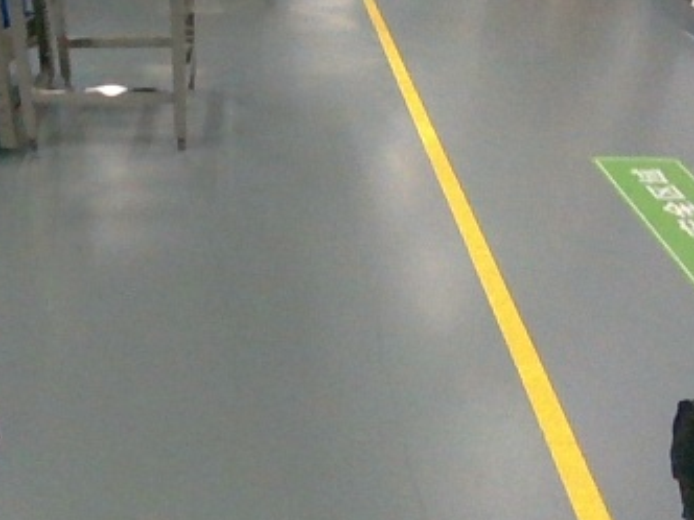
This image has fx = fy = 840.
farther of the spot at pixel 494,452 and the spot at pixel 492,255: the spot at pixel 492,255
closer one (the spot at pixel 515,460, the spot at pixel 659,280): the spot at pixel 515,460
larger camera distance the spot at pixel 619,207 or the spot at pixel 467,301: the spot at pixel 619,207
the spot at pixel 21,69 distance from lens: 2.39 metres
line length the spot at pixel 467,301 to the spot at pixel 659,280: 0.50 metres
